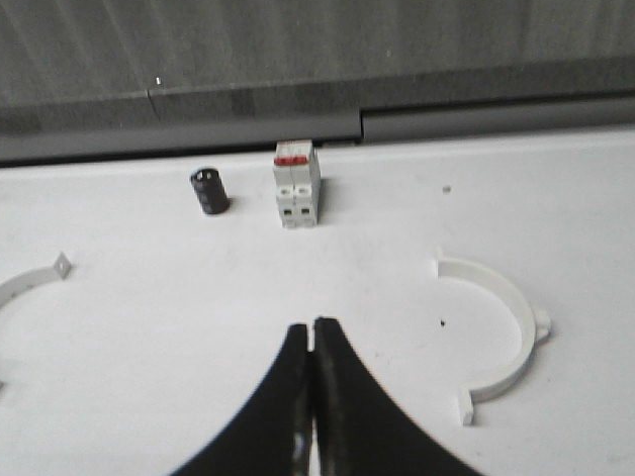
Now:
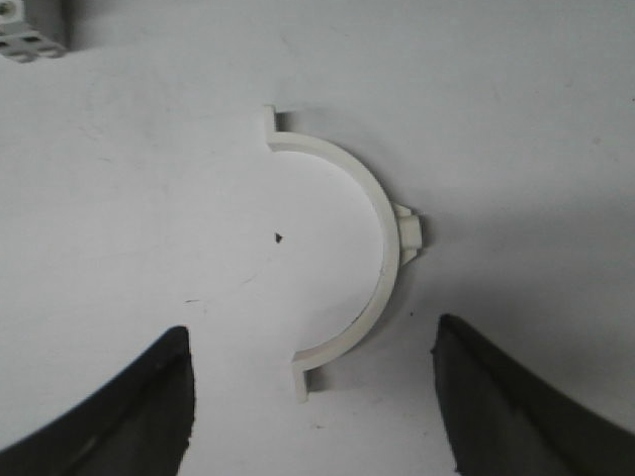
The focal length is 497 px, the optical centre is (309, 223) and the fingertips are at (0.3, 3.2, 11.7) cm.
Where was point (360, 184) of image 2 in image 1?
[500, 298]
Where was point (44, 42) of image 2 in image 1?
[309, 215]
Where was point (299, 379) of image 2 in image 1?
[465, 399]
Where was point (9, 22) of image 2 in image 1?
[302, 197]
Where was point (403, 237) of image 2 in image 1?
[537, 317]
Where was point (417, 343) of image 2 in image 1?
[556, 400]
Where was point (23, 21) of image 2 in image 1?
[309, 197]
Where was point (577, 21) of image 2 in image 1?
out of view
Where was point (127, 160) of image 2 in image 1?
[344, 275]
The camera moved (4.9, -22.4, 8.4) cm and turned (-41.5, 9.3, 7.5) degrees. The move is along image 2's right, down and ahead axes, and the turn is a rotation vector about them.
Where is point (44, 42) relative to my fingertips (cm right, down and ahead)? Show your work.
Match in image 1: (309, 215)
Lens distortion: small
Corrected for the turn = (309, 215) rotated by (41.5, -9.3, -7.5) degrees = (177, -228)
Disparity in y = -228 - 42 = -270 px
Pixels from centre = -228 - 223 = -451 px
Depth = (focal length * move down - pixels from centre * move ahead) / disparity = (497 * (-22.4) - (-451) * 8.4) / (-270) = (-11132.8 - (-3788.4)) / (-270) = -7344.4 / (-270) = 27.2 cm
Right of the camera ~ -14.3 cm
Down from the camera ~ -9.8 cm
Offset = (right, down, depth) - fingertips = (-14.3, -9.8, 27.2) - (0.3, 3.2, 11.7) = (-14.6, -13.0, 15.5) cm
Between the fingers? no
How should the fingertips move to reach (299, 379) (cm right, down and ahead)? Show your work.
Match in image 1: (465, 399)
Lens distortion: small
Corrected for the turn = (465, 399) rotated by (41.5, -9.3, -7.5) degrees = (377, 6)
Disparity in y = 6 - 379 = -373 px
Pixels from centre = 6 - 223 = -217 px
Depth = (focal length * move down - pixels from centre * move ahead) / disparity = (497 * (-22.4) - (-217) * 8.4) / (-373) = (-11132.8 - (-1822.8)) / (-373) = -9310 / (-373) = 25.0 cm
Right of the camera = (x - centre x) * depth / focal length = (299 - 309) * 25.0 / 497 = -0.5 cm
Down from the camera = (y - centre y) * depth / focal length = (379 - 223) * 25.0 / 497 = 7.8 cm
Offset = (right, down, depth) - fingertips = (-0.5, 7.8, 25.0) - (0.3, 3.2, 11.7) = (-0.8, 4.6, 13.3) cm
Between the fingers? no
